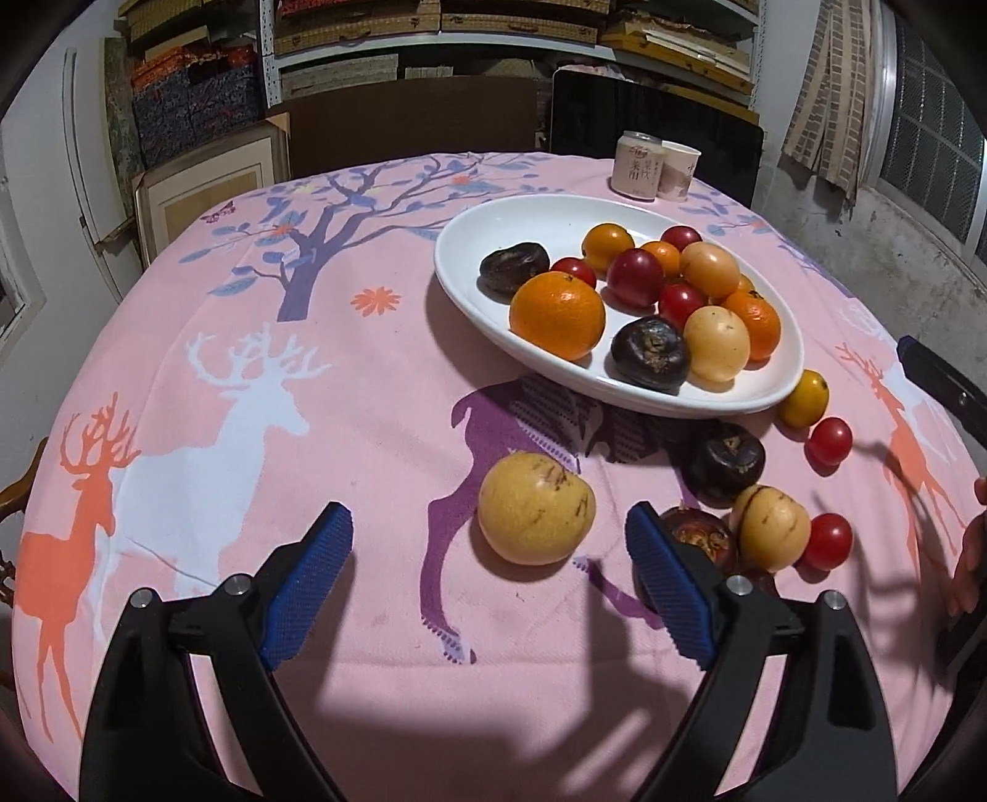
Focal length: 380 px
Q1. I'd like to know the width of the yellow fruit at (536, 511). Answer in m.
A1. 0.039 m.

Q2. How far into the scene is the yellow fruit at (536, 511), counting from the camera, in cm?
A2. 11.4 cm.

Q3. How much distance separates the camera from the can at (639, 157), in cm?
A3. 37.6 cm.

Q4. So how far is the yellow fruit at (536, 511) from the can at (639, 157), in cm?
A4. 47.0 cm.

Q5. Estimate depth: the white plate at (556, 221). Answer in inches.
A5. 11.9 in.

